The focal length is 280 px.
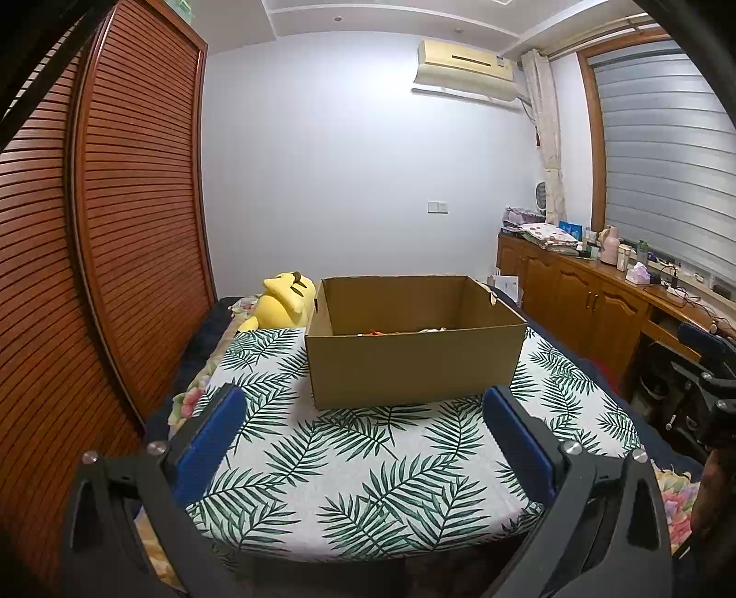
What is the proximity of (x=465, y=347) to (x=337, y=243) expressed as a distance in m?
1.927

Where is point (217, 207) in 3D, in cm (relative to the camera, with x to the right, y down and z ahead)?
(-118.0, -78.3, 193.2)

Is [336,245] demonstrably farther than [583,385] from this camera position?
Yes

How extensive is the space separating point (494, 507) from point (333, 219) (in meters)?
2.104

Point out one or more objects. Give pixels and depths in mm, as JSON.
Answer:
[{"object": "white palm-leaf-print bedspread", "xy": [363, 474], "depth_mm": 283}]

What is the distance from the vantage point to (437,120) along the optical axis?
1849mm

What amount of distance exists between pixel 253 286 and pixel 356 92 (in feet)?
5.855

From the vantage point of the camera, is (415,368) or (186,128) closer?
(415,368)

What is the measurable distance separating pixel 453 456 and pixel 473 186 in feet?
7.486

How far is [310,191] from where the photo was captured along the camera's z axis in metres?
1.989

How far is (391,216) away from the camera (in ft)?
7.009

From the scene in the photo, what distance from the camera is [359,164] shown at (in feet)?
6.387

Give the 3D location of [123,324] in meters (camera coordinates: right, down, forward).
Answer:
(-0.678, 0.053, 0.569)

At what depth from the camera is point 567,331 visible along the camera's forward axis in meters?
1.467

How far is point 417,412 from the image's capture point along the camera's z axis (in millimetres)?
377

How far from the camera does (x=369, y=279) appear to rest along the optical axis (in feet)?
1.826

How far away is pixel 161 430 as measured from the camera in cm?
53.9

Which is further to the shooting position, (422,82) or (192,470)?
(422,82)
